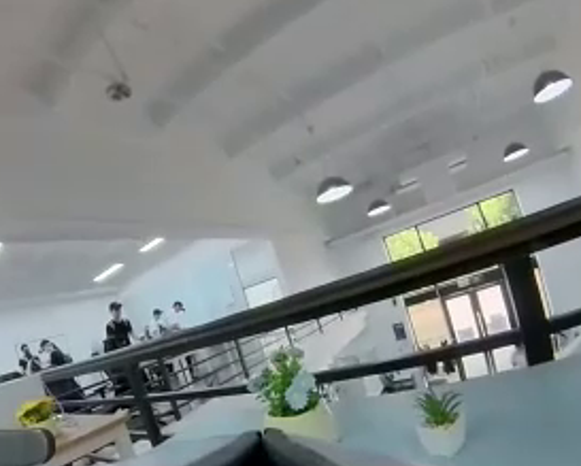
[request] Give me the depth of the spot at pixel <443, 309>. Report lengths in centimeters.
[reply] 652.5 cm
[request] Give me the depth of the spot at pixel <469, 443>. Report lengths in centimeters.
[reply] 34.4 cm
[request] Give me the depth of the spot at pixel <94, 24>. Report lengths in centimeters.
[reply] 225.1 cm
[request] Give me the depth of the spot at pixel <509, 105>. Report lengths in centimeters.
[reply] 489.7 cm
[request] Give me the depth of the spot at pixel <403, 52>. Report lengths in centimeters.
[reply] 381.8 cm
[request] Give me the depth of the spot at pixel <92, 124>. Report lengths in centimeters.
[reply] 329.1 cm
